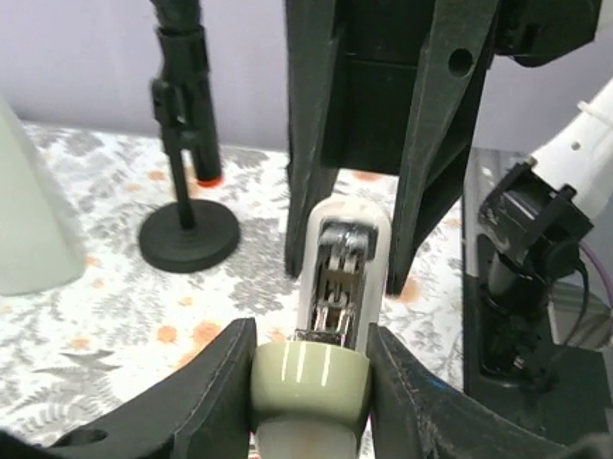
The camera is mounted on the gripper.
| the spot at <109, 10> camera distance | 0.754 meters |
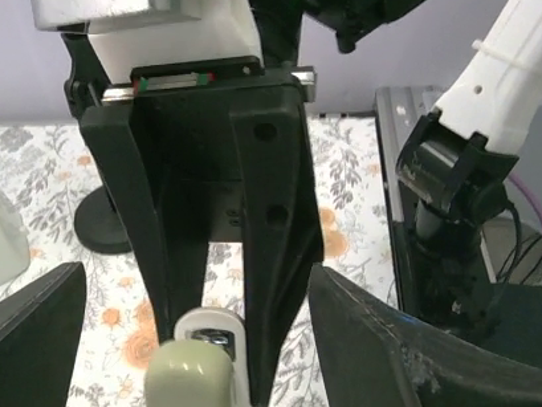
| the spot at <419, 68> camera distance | 0.752 meters |
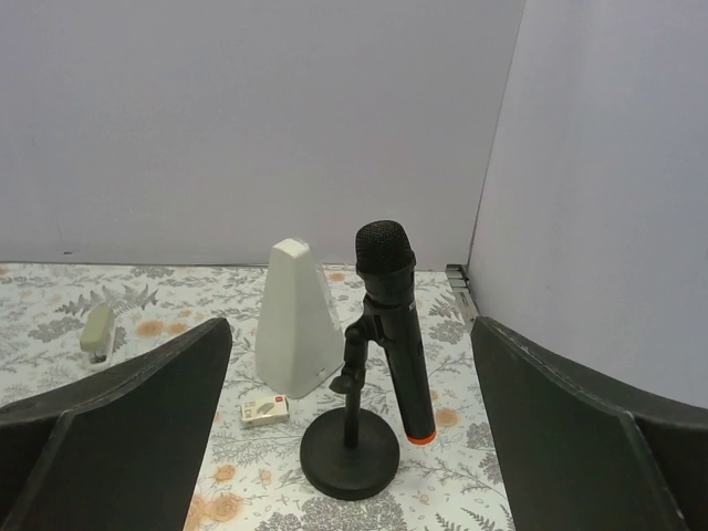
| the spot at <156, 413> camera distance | 0.094 meters |
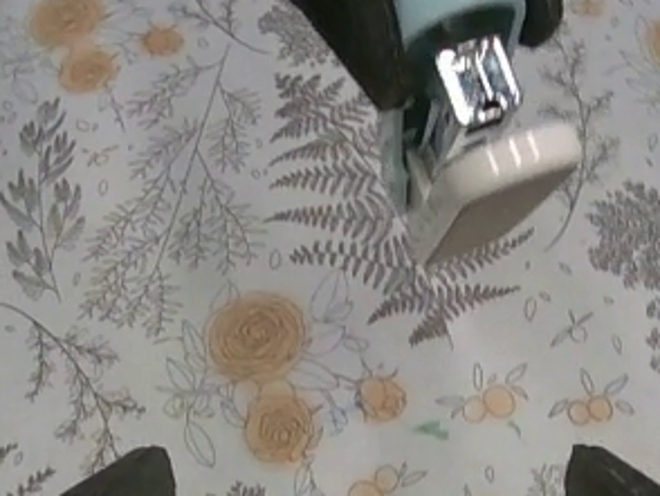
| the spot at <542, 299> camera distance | 0.342 meters |
